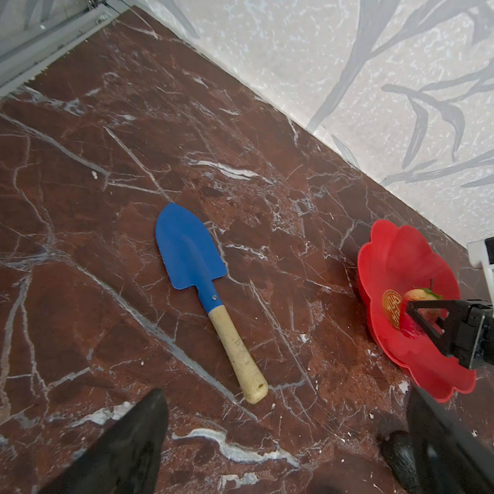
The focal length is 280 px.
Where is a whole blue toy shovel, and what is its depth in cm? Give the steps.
Position in the image: (187, 249)
Endpoints: (165, 206), (259, 400)
Size in pixels = sqrt((259 - 165)^2 + (400 - 206)^2) = 216 px
Real size ≈ 21.0 cm
Distance = focal length * real size / size in pixels = 280 * 21.0 / 216 = 27.2 cm
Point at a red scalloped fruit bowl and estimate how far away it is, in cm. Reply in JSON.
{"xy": [399, 264], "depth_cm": 48.9}
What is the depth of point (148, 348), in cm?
24.7
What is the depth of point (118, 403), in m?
0.220
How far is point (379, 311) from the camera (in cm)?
42.5
